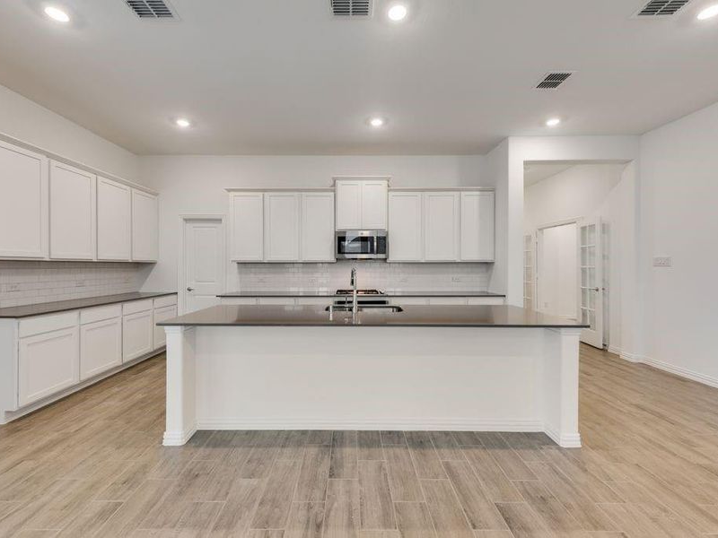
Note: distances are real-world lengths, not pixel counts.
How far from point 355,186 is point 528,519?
14.3ft

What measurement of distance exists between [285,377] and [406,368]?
3.16 feet

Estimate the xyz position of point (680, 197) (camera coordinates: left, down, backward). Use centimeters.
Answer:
(-389, -87, -456)

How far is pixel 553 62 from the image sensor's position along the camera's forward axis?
10.6ft

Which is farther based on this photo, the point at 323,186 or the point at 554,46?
the point at 323,186

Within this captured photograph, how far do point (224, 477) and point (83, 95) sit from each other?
12.9 feet

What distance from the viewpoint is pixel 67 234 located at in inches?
155

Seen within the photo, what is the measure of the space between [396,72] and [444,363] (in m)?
2.58

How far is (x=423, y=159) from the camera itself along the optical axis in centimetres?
590

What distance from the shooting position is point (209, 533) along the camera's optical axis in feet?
5.93

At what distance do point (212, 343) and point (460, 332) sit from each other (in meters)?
1.98

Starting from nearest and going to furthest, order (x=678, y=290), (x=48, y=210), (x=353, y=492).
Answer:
(x=353, y=492) < (x=48, y=210) < (x=678, y=290)

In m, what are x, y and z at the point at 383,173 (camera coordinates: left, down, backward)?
(-0.39, -1.51, -5.85)

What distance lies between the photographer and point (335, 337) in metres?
2.95

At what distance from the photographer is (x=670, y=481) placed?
7.56 ft

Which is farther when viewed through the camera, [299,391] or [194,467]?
[299,391]

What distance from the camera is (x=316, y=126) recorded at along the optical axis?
4619mm

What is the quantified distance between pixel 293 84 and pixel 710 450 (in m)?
4.48

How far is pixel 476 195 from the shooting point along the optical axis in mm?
5473

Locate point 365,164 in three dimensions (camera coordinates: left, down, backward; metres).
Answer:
(-0.10, -1.66, -5.85)

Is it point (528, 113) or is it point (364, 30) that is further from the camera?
point (528, 113)

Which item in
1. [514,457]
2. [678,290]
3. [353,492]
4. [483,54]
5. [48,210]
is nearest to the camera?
[353,492]

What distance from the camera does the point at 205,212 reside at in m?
5.81
